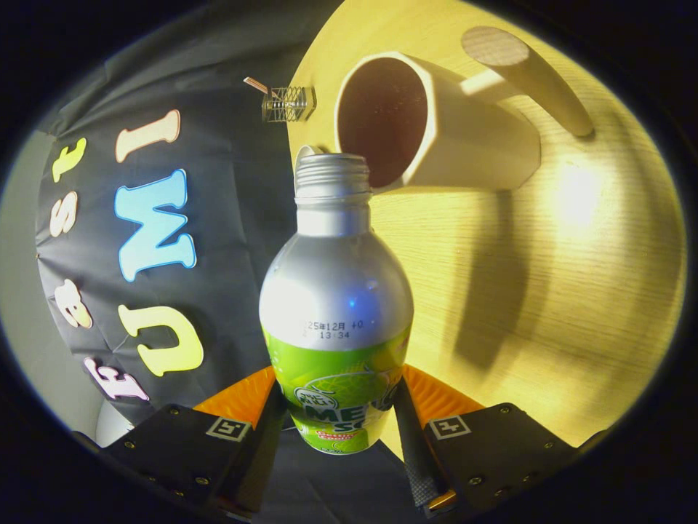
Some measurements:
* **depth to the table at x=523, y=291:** 15.9 centimeters
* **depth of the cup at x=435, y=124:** 6.7 centimeters
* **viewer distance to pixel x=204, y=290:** 65.1 centimeters
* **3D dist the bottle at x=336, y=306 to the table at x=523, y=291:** 17.2 centimeters
